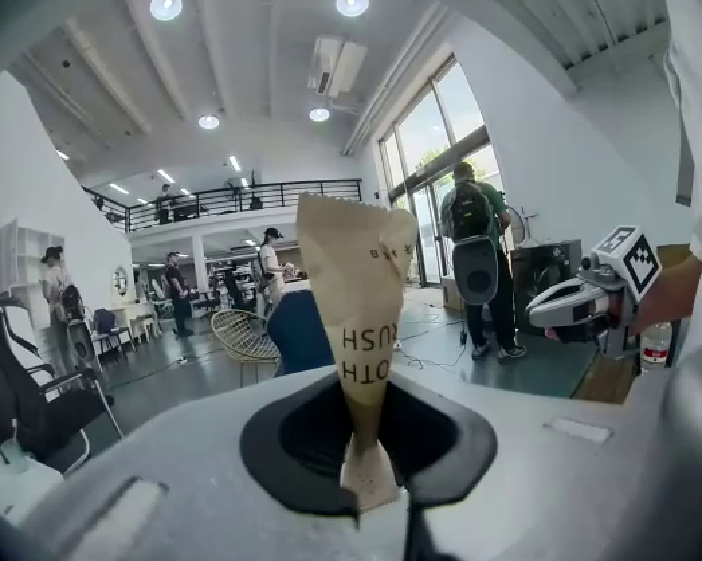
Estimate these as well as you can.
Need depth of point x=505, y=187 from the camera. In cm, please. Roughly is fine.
about 213 cm

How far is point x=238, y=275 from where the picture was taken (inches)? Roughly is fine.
about 218 in

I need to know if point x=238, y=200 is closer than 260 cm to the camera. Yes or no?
no

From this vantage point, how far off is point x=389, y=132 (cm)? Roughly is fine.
about 489 cm

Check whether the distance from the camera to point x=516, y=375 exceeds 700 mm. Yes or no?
yes

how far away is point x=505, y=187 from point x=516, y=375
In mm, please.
about 2354 mm

